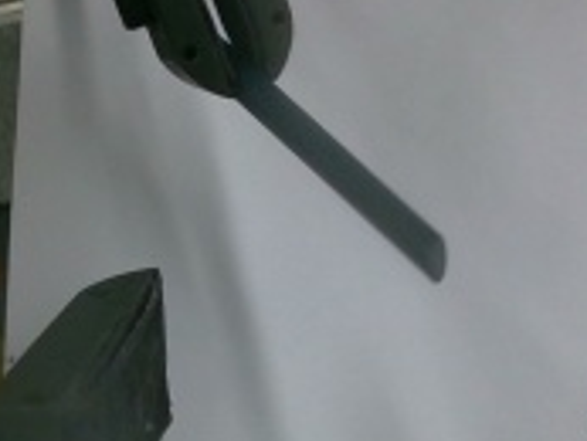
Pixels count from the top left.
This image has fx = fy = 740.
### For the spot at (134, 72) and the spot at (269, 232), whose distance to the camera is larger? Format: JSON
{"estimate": "spot at (134, 72)"}

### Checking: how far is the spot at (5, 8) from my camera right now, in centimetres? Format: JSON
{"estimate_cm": 144.5}

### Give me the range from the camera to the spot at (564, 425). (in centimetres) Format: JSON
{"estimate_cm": 18.6}

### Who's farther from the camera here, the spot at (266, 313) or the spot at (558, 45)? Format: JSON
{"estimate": "spot at (558, 45)"}

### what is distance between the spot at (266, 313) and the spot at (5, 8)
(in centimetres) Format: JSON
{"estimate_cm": 141.0}

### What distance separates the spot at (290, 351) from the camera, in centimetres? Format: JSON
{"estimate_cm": 20.7}

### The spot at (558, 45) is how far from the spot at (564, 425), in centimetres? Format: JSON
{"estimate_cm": 13.7}

